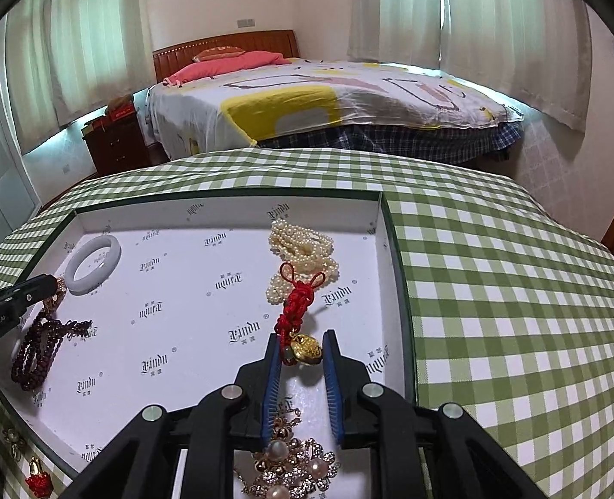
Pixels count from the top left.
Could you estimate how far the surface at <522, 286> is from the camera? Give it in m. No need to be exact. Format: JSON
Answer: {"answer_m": 0.16}
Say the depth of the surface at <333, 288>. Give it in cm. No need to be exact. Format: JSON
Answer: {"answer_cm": 16}
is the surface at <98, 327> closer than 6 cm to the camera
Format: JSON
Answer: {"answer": false}
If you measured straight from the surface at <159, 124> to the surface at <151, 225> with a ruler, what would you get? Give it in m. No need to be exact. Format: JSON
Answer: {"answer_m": 1.31}
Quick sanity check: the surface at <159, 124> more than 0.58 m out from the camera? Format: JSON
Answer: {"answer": true}
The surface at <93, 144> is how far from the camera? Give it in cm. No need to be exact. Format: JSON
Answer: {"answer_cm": 137}
